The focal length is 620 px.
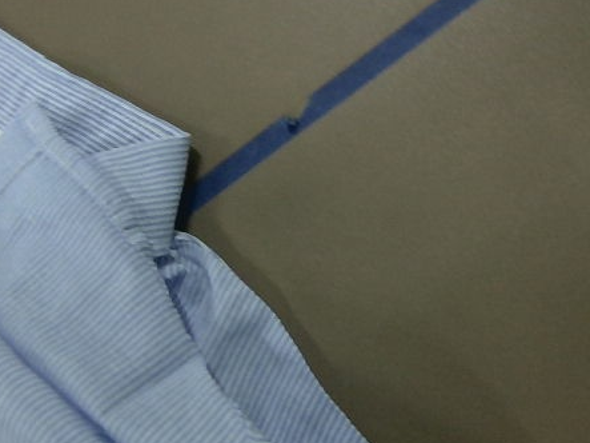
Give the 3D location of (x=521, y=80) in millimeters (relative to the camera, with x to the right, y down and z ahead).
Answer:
(76, -47, 202)

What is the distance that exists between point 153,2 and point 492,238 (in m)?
0.17

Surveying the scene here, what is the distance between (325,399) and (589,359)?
8.5 centimetres

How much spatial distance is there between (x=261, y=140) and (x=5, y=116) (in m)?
0.12

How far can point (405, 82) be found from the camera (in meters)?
0.22

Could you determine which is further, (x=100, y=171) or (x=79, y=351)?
(x=100, y=171)

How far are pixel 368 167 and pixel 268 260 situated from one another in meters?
0.05

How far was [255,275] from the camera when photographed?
0.22 m

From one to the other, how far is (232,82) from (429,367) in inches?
5.07

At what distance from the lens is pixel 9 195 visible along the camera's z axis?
0.834 feet

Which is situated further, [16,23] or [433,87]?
[16,23]

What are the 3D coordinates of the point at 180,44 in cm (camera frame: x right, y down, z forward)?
(-4.5, -7.0, 25.0)

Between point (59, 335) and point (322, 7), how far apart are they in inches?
6.05

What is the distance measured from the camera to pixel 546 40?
201mm

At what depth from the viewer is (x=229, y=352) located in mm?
206

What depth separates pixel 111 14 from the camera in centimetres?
26.3

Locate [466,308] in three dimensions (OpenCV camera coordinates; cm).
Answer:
(5.6, 2.9, 19.7)

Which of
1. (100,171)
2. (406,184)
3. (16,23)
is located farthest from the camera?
(16,23)

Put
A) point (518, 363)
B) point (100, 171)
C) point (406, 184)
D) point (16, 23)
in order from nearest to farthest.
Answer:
point (518, 363) < point (406, 184) < point (100, 171) < point (16, 23)

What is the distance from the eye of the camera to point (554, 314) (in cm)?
18.8

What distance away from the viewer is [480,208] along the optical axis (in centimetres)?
20.1

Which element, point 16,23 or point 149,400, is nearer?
point 149,400

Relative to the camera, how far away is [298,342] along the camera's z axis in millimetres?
214
